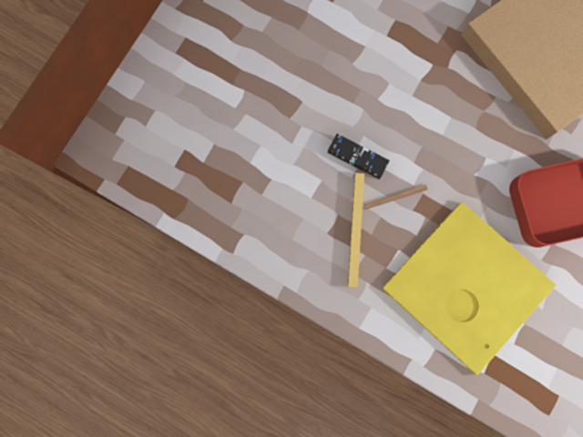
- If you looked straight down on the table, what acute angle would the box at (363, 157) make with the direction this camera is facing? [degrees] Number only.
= 57
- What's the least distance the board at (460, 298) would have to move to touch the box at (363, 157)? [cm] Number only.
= 12
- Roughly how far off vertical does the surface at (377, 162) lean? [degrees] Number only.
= 90
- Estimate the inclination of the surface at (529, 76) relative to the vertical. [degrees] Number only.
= 90
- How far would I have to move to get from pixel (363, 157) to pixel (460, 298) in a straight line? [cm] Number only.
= 26
